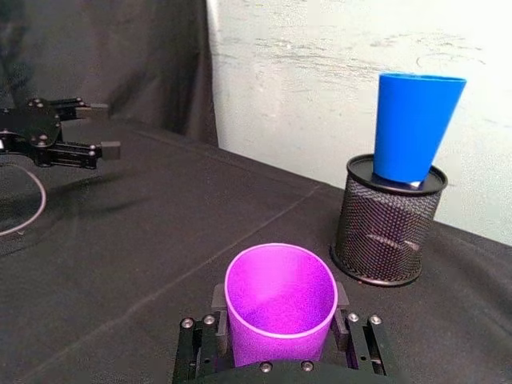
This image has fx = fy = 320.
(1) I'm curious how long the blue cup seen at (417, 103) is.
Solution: ~8.4 cm
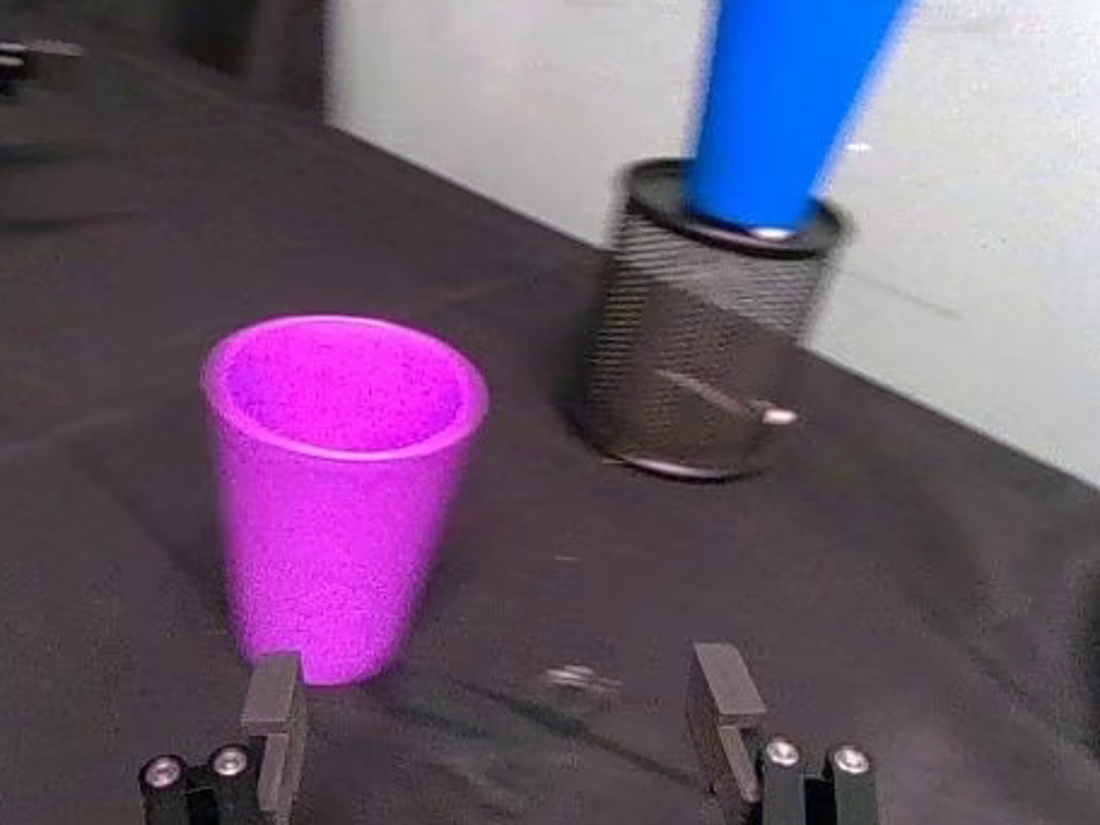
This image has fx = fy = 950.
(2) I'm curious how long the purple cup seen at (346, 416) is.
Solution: ~9.5 cm
